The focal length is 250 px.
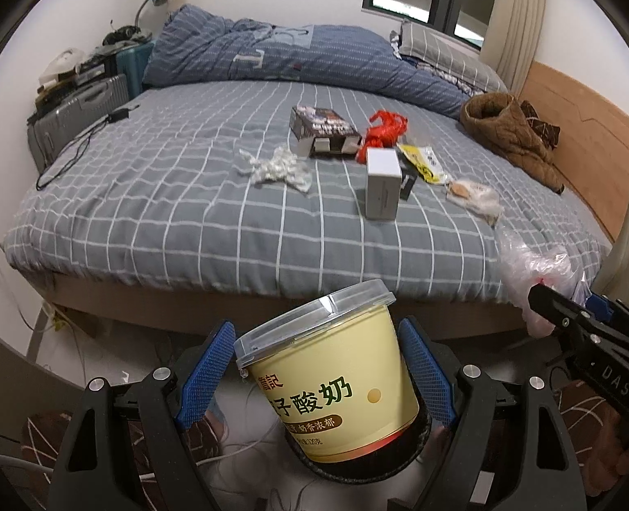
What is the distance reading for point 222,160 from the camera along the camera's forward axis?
1.198 ft

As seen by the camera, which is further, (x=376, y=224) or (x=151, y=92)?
(x=151, y=92)

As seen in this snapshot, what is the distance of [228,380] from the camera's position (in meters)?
0.62

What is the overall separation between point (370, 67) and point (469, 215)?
83.9 cm

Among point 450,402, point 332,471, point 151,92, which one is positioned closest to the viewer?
point 450,402

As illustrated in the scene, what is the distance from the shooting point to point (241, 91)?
723 millimetres

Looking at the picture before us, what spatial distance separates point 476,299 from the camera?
0.33 metres

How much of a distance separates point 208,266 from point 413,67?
115.5 cm

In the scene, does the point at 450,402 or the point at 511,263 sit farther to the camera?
the point at 511,263

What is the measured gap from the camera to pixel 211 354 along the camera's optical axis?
8.4 centimetres

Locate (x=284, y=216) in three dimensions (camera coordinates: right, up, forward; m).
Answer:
(-0.036, 0.046, 0.295)

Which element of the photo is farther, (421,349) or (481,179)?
(481,179)

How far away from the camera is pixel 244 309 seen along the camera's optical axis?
360 millimetres

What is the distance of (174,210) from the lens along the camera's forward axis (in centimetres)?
28.5

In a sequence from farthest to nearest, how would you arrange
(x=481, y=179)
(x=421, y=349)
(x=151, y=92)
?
(x=151, y=92) > (x=481, y=179) > (x=421, y=349)

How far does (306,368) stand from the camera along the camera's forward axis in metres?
0.09

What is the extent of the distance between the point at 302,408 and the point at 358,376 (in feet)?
0.08

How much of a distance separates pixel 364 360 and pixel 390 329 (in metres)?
0.02

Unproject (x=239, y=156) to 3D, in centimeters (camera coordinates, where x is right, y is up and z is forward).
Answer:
(-11.8, 15.7, 36.4)

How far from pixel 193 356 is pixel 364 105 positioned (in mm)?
917

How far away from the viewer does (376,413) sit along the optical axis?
81 mm

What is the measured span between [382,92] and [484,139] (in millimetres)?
476

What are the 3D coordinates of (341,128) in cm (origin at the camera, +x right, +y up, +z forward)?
(4.7, 22.6, 40.6)
